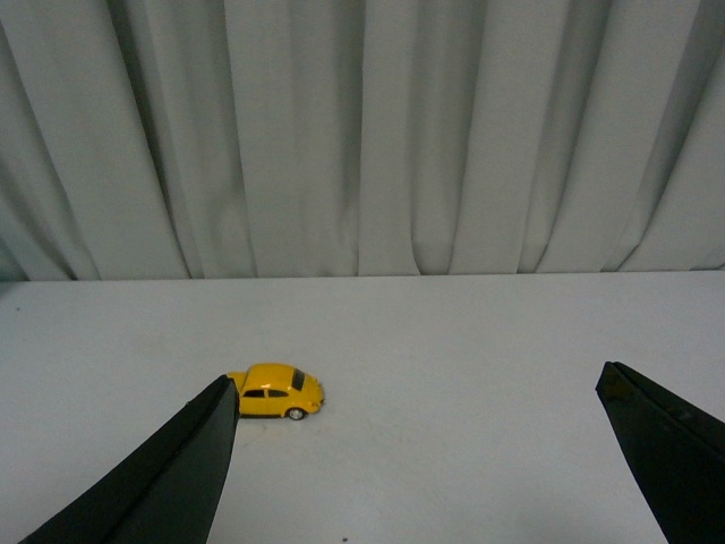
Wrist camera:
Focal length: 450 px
| can see the yellow beetle toy | Yes |
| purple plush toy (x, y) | Can't see any purple plush toy |
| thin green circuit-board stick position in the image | Not found |
